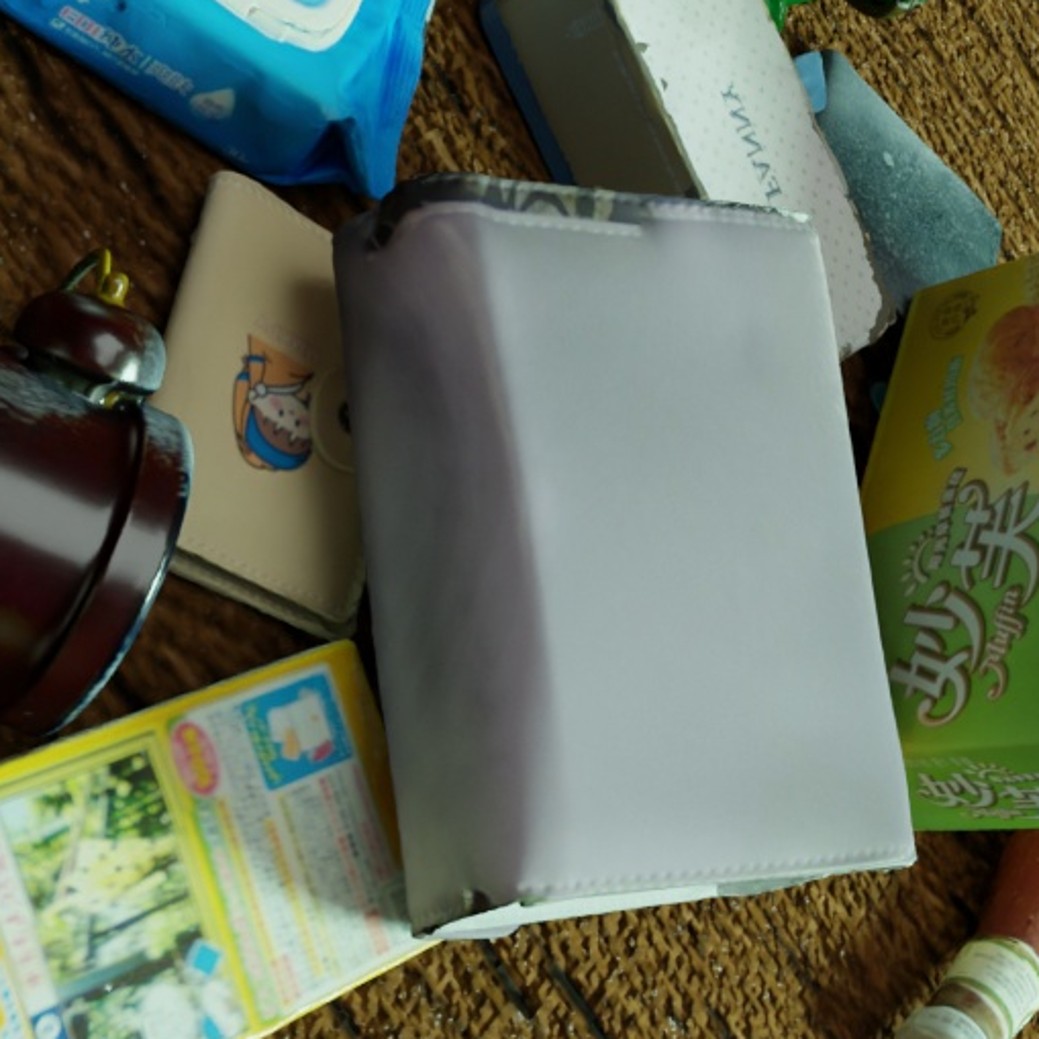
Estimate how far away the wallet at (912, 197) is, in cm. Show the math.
Edge pixels: (805, 52), (907, 307)
True span ≈ 11.2 cm
Span in pixels = sqrt((907 - 805)^2 + (307 - 52)^2) = 275 px
Focal length ≈ 1870 px
Distance from the camera = focal length * true span / span in pixels = 1870 * 11.2 / 275 = 76.2 cm
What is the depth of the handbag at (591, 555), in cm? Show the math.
Edge pixels: (543, 182), (649, 909)
True span ≈ 20.6 cm
Span in pixels = sqrt((649 - 543)^2 + (909 - 182)^2) = 735 px
Distance from the camera = focal length * true span / span in pixels = 1870 * 20.6 / 735 = 52.4 cm
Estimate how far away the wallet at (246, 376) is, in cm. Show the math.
Edge pixels: (234, 171), (276, 619)
True span ≈ 12.7 cm
Span in pixels = sqrt((276 - 234)^2 + (619 - 171)^2) = 450 px
Distance from the camera = focal length * true span / span in pixels = 1870 * 12.7 / 450 = 52.8 cm
